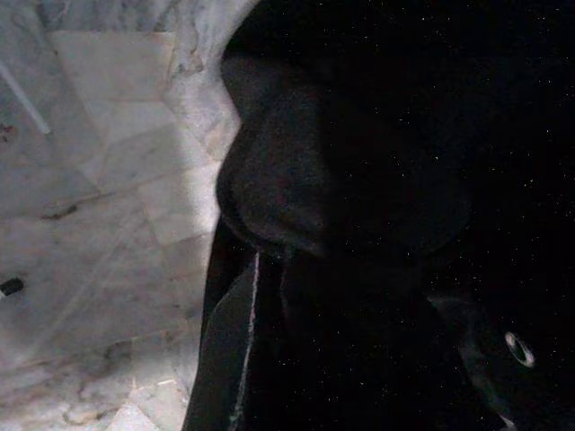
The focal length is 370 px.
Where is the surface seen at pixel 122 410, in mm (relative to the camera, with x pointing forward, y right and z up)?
(657, -304, -355)

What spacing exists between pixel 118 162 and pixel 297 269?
0.847m

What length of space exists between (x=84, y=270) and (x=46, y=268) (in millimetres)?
82

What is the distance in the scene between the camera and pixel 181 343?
68.8 cm

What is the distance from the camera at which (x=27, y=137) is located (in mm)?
834

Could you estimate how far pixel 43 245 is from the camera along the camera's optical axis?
75.8cm

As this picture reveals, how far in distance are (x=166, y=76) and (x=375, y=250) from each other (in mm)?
925

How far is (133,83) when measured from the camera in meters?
0.864

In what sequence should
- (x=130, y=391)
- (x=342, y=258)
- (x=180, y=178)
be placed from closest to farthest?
1. (x=342, y=258)
2. (x=130, y=391)
3. (x=180, y=178)

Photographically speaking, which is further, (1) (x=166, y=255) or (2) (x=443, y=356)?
(1) (x=166, y=255)

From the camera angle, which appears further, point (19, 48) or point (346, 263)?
point (19, 48)

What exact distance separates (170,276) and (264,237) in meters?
0.711

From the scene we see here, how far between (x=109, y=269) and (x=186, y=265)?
0.158 metres

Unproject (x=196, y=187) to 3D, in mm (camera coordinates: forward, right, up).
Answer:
(781, -201, 60)

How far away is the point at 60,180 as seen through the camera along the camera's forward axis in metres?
0.800

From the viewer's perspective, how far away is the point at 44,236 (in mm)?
764

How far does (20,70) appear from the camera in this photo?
887 mm

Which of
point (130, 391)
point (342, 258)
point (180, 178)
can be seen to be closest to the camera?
point (342, 258)

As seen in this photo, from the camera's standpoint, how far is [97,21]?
3.049 feet

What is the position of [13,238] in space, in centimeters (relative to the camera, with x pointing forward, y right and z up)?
(76.7, -58.6, -4.9)

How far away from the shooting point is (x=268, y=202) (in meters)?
0.065

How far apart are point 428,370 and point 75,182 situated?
0.892m
